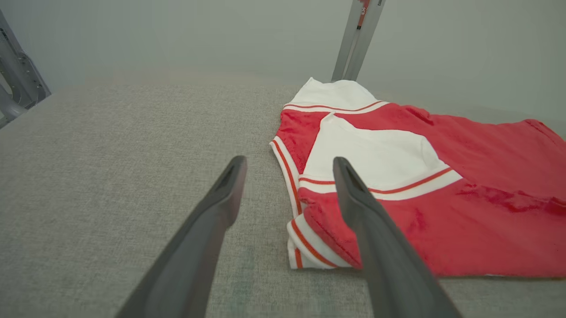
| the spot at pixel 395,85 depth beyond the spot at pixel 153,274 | 25.0 in. |
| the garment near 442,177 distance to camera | 7.8 in. |
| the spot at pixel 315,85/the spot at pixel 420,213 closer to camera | The spot at pixel 420,213. |
